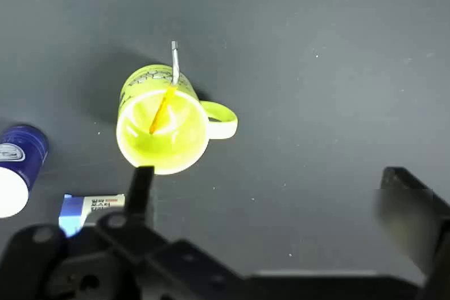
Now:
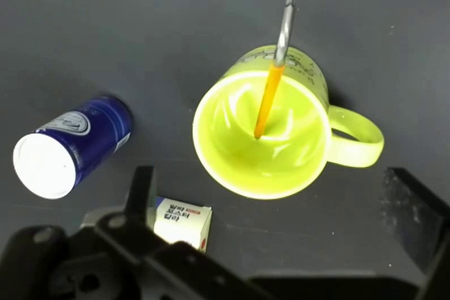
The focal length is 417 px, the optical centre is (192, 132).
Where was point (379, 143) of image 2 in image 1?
[234, 120]
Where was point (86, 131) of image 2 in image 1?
[23, 157]
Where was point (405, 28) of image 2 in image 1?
[234, 43]
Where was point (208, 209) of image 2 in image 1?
[122, 195]
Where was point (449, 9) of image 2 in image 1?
[256, 28]
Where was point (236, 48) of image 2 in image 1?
[124, 71]
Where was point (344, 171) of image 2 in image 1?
[216, 143]
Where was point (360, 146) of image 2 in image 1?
[223, 124]
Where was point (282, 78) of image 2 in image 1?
[175, 92]
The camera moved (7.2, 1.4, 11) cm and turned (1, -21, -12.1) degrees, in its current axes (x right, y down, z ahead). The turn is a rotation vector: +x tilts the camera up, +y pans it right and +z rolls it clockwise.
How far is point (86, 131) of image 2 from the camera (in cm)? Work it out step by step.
Match in image 1: (23, 157)
Lens distortion: small
Corrected for the turn = (23, 157) rotated by (-1, 21, 12.1) degrees = (181, 144)
Parallax in x = 181 − 86 = 95 px
Pixels from centre = 181 − 192 = -11 px
Depth = (focal length × move right − pixels from centre × move ahead) / parallax = (417 × 7.2 − (-11) × 11) / 95 = (3002.4 − (-121)) / 95 = 3123.4 / 95 = 32.9 cm
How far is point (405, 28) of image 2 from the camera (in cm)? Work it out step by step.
Match in image 1: (234, 43)
Lens distortion: small
Corrected for the turn = (234, 43) rotated by (-1, 21, 12.1) degrees = (421, 70)
Parallax in y = 70 − 28 = 42 px
Pixels from centre = 70 − 132 = -62 px
Depth = (focal length × move down − pixels from centre × move ahead) / parallax = (417 × 1.4 − (-62) × 11) / 42 = (583.8 − (-682)) / 42 = 1265.8 / 42 = 30.1 cm
